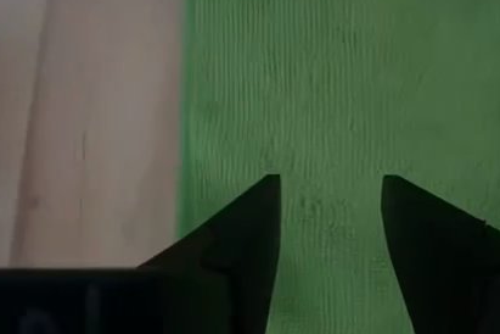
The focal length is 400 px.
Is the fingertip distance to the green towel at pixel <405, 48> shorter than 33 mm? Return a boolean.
False
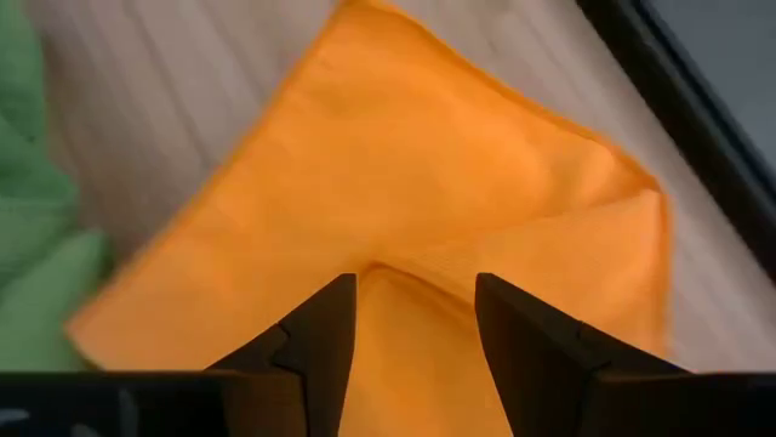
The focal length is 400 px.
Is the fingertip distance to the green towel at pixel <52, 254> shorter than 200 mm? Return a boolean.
True
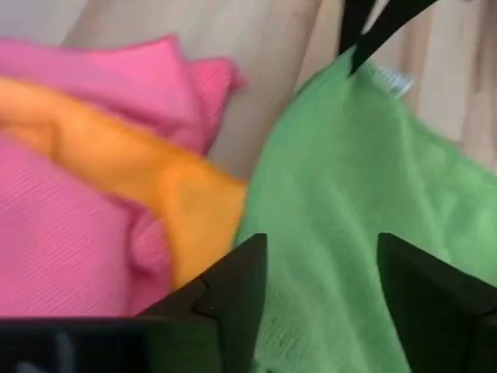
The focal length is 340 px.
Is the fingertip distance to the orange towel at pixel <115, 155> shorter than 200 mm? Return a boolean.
True
